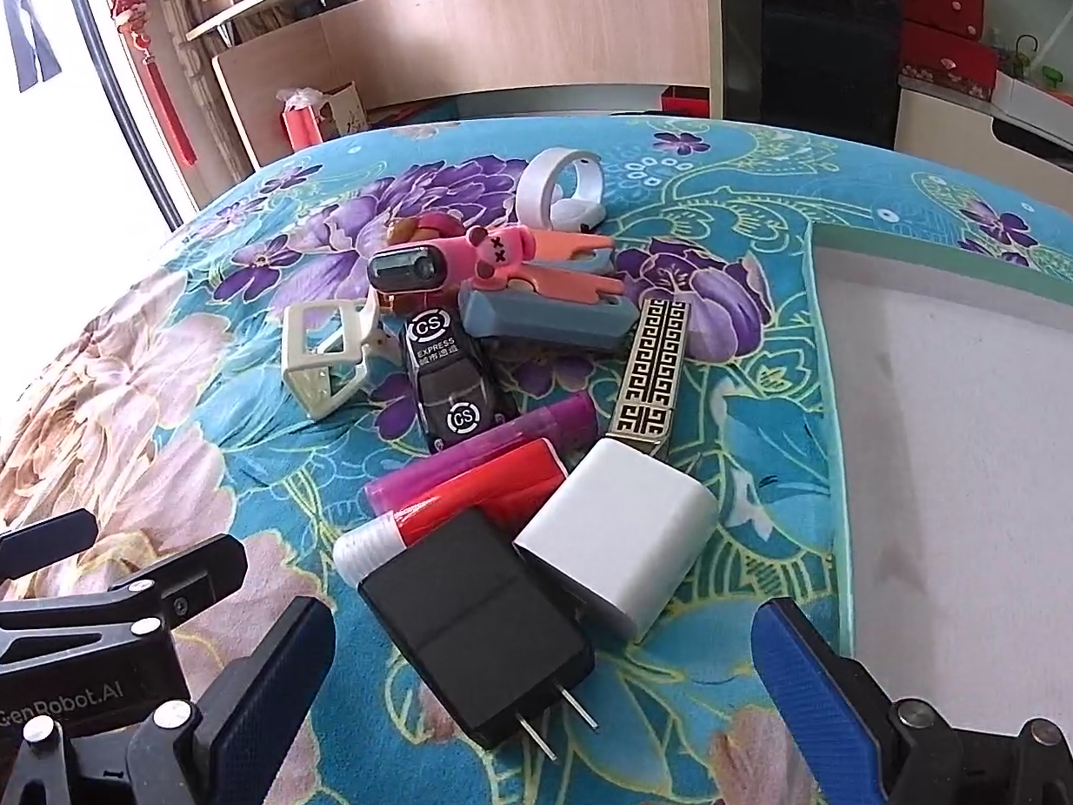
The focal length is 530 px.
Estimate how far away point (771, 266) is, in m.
0.243
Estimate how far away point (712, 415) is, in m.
0.189
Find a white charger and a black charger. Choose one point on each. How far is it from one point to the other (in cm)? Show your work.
White charger: pixel (621, 533), depth ≈ 13.5 cm
Black charger: pixel (466, 611), depth ≈ 12.6 cm
Gap in the image plane ≈ 4.3 cm
Depth gap = 13.5 - 12.6 = 0.9 cm
Straight-line distance = √(gap in the image plane² + depth gap²) = √(4.3² + 0.9²) = 4.4 cm
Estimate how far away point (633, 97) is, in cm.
133.5
